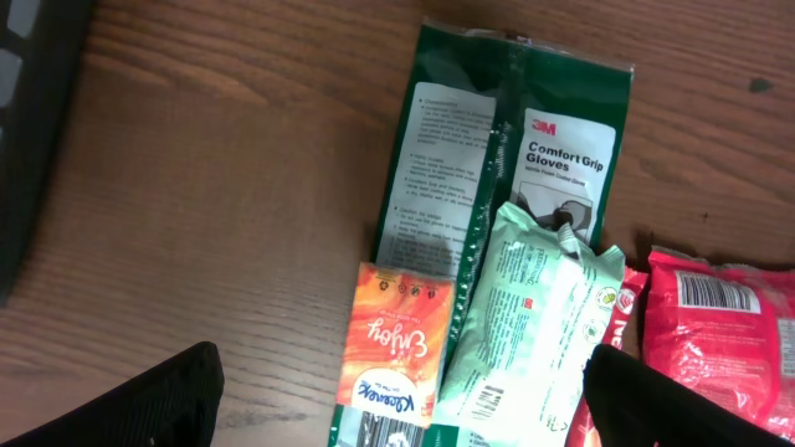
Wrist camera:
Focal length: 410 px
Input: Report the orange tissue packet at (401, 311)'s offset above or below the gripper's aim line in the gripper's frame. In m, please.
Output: Down 0.057 m
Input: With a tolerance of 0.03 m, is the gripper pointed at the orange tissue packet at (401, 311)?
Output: No
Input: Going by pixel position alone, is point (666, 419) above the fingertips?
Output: No
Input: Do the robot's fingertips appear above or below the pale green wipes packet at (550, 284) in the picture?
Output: Below
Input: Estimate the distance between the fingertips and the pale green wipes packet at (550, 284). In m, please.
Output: 0.144 m
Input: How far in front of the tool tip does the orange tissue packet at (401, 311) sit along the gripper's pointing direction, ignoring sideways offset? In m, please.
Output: 0.093 m
